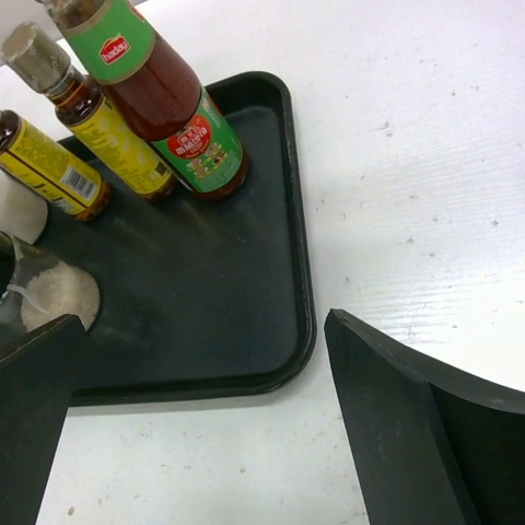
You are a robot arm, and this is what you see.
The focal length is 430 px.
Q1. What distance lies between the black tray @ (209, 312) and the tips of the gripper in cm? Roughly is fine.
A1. About 15 cm.

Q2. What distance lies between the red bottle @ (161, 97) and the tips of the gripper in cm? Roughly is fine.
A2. About 15 cm.

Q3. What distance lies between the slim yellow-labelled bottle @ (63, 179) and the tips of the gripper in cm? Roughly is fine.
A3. About 23 cm.

